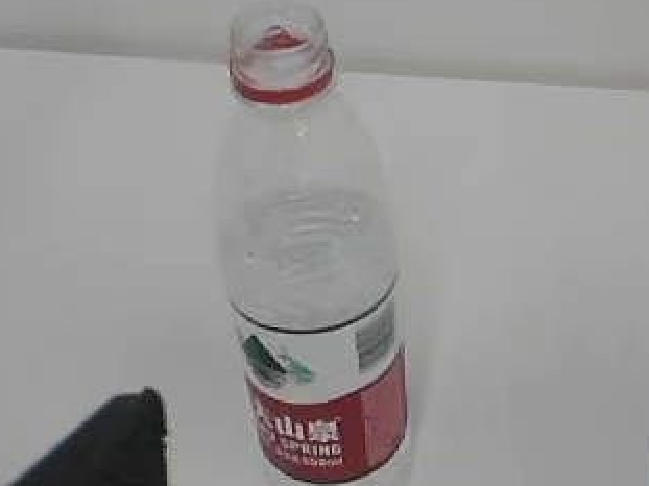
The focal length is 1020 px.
> What's the spatial distance between the surface at column 145, row 234 and the surface at column 51, row 361 in cm? Number only.
9.3
> Can you tell how far the surface at column 145, row 234 is from the camera in cm? Number only.
57.2
> how far away is the surface at column 253, row 149 from the camera in this shot
[cm] Number only.
32.3
